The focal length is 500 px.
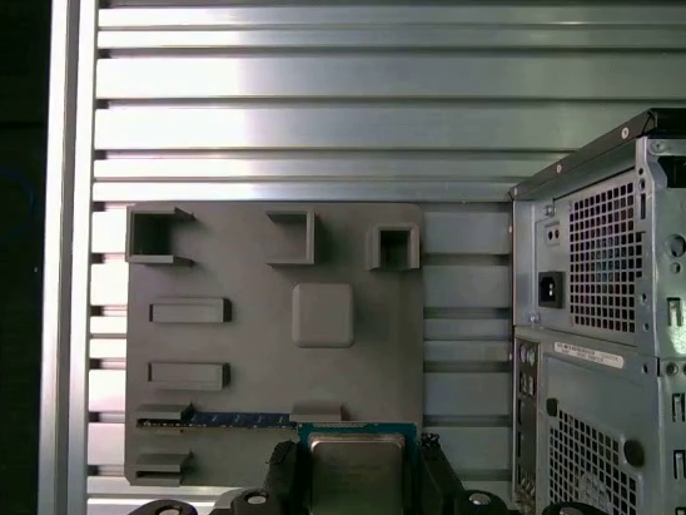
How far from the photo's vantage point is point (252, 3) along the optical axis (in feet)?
1.263

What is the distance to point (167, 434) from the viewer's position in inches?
13.03

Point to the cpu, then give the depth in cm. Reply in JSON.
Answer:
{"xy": [358, 485], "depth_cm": 15.0}

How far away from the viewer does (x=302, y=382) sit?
360 mm

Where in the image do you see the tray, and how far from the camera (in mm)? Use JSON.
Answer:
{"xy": [255, 361], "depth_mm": 360}

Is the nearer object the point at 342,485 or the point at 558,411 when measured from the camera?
the point at 342,485

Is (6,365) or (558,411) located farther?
(6,365)

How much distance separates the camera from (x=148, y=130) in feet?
1.241

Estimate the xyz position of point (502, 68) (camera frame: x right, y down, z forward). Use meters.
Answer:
(0.122, -0.144, 0.383)

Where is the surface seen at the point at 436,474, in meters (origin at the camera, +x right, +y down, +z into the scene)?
(0.024, 0.056, 0.128)

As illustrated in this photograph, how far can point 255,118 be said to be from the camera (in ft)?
1.244

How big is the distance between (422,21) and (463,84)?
0.059 metres

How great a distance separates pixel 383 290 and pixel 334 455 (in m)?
0.221

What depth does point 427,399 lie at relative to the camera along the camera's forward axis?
1.198 ft

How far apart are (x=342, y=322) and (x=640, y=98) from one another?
31.5cm

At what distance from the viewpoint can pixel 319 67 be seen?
0.382 metres

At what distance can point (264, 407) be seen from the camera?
358mm

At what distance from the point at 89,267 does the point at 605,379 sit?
0.350 metres

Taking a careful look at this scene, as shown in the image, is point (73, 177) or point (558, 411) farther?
point (73, 177)
